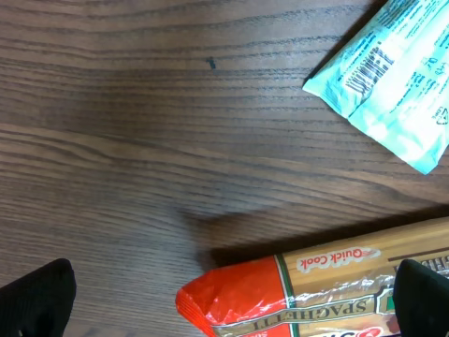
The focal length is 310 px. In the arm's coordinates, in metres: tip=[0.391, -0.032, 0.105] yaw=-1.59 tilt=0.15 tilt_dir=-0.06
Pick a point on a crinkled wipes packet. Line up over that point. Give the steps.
Crinkled wipes packet: at (399, 80)
Spot straight below the gripper: (227, 168)
Gap right in the image: about 0.090 m
Gap up in the image: about 0.058 m
Image right, in the arm's axes = (cos(yaw), sin(yaw)) = (cos(-1.59), sin(-1.59)) = (-0.019, -1.000)
Image up, in the arm's axes = (-sin(yaw), cos(yaw)) = (1.000, -0.019)
Move = gap right * image right + gap up * image up = 0.090 * (-0.019, -1.000) + 0.058 * (1.000, -0.019) = (0.056, -0.091) m
Target = tip + move = (0.391, -0.032) + (0.056, -0.091) = (0.447, -0.123) m
Distance to move = sqrt(0.056^2 + (-0.091)^2) = 0.107 m
Lined up to begin with (within 0.02 m)? 0.107 >= 0.02, so no
